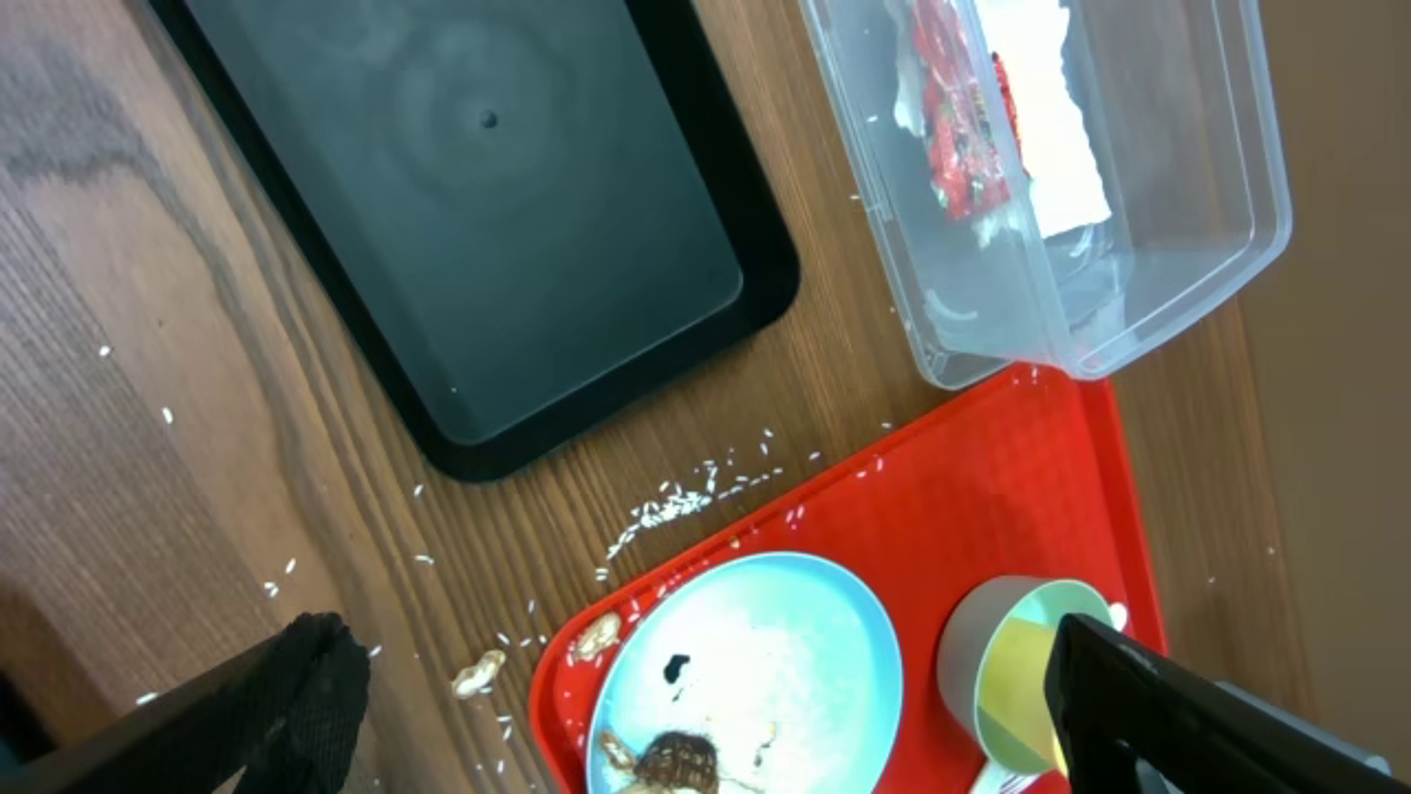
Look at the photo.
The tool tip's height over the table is 251 millimeters.
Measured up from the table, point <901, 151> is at 17 millimeters.
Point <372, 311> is 0 millimeters above the table.
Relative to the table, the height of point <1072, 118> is 22 millimeters.
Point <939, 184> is 33 millimeters above the table.
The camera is 336 millimeters above the table.
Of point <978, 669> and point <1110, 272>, point <978, 669> is higher.
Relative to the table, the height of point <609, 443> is 0 millimeters.
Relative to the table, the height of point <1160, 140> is 49 millimeters.
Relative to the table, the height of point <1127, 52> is 40 millimeters.
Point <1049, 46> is 22 millimeters above the table.
